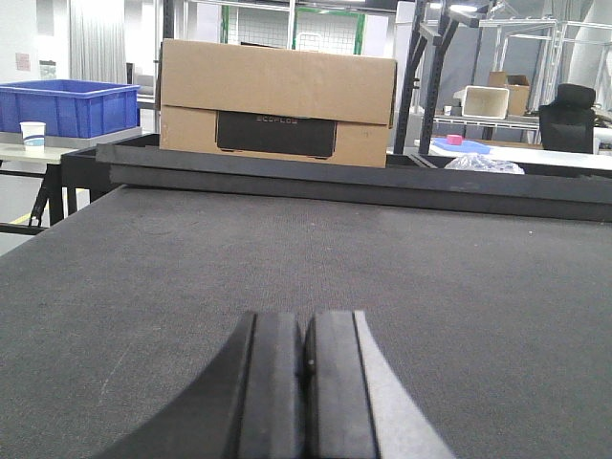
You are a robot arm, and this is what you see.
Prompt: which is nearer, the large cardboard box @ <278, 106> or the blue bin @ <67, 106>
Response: large cardboard box

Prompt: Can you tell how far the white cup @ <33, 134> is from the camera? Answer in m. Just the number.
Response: 1.393

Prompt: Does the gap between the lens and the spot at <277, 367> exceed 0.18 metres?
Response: nope

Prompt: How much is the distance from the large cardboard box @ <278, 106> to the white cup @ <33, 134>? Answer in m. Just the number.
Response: 0.868

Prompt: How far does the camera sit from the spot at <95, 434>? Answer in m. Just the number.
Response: 0.313

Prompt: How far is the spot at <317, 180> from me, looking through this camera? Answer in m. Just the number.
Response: 0.931

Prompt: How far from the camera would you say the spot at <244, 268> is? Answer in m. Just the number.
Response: 0.594

